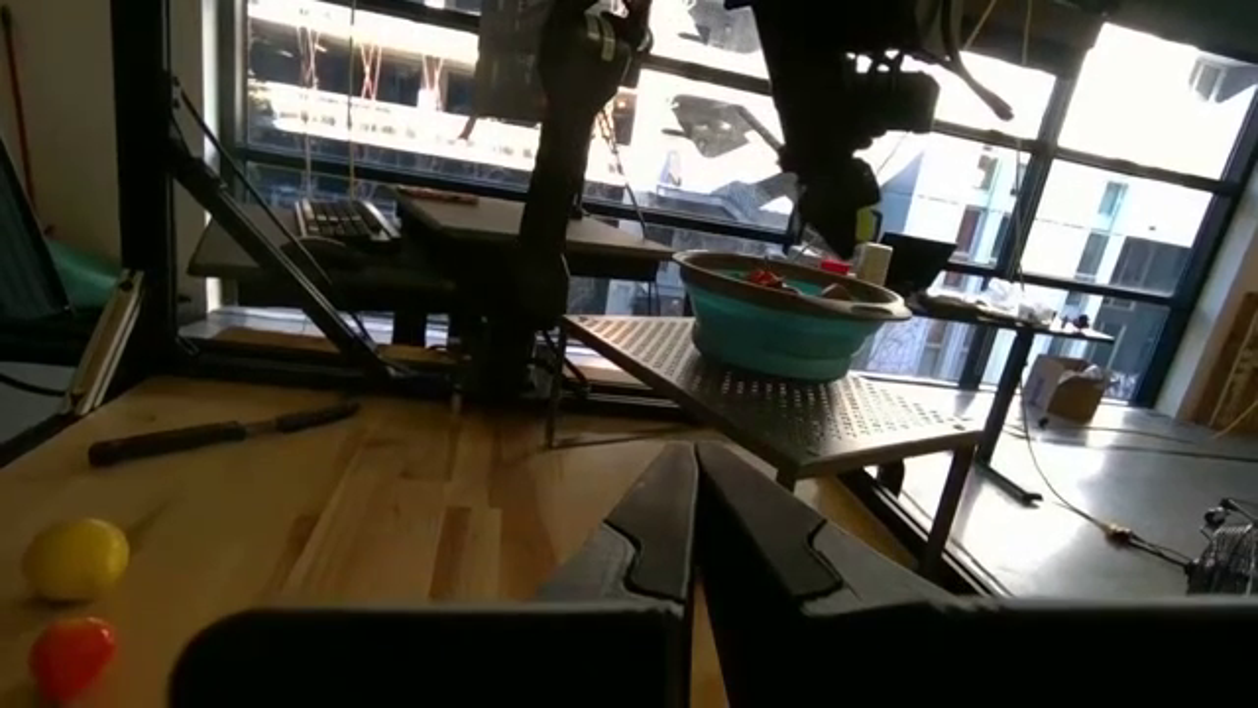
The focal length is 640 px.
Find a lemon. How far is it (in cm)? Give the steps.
Location: (75, 557)
Opposite edges: (76, 522), (76, 600)
Size in the image = 600 - 522 = 78 px
Actual size ≈ 4.2 cm
Depth = focal length * actual size / size in the image = 640 * 4.2 / 78 = 34.5 cm
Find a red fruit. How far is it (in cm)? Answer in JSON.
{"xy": [71, 651], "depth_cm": 29.8}
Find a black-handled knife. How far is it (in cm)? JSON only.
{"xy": [171, 441], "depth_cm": 51.9}
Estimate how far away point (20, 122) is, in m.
2.774
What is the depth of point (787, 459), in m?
0.384
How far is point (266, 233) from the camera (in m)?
0.664
